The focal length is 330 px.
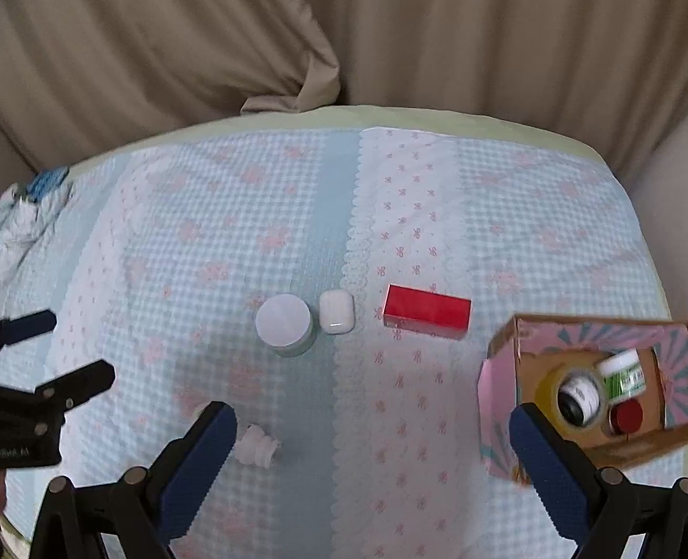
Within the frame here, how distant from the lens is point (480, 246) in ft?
1.372

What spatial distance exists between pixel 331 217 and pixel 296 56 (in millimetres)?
406

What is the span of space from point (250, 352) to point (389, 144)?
415mm

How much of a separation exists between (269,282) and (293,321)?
88mm

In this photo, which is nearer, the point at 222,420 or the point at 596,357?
the point at 222,420

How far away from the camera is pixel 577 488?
0.050 metres

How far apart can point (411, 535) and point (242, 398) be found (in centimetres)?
24.7

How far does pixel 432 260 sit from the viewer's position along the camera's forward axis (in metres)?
0.415

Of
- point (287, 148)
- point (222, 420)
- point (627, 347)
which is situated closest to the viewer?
point (222, 420)

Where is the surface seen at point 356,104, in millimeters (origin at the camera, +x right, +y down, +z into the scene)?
(22, -409, 672)

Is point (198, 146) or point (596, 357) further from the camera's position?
point (198, 146)

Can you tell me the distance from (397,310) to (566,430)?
0.238 m

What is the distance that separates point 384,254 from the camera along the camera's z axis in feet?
1.401

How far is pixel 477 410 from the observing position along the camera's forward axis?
1.038 feet

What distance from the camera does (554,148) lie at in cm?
52.8

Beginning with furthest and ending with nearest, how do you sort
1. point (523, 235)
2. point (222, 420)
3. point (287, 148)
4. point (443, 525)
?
point (287, 148)
point (523, 235)
point (443, 525)
point (222, 420)

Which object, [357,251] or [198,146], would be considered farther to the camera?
[198,146]

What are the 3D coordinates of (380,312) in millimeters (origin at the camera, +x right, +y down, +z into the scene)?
(44, 40, 387)

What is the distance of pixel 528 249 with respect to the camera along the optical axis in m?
0.408

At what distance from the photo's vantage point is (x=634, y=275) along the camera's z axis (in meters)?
0.365

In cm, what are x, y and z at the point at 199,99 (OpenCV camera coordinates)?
(-38.7, -48.4, 70.0)

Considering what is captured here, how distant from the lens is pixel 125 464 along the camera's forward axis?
30.3 centimetres

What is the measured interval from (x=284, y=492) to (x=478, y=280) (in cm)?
35.1
